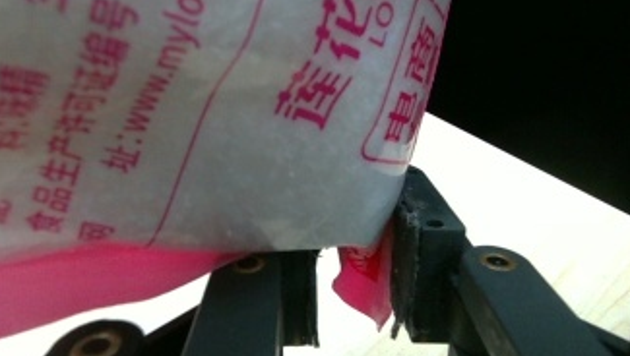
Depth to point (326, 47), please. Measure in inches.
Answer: 2.4 in
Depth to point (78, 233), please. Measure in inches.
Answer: 2.6 in
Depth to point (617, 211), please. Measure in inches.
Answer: 11.3 in
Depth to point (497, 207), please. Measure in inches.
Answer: 10.5 in
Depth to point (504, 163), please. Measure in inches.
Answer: 12.6 in
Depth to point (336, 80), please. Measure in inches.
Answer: 2.5 in
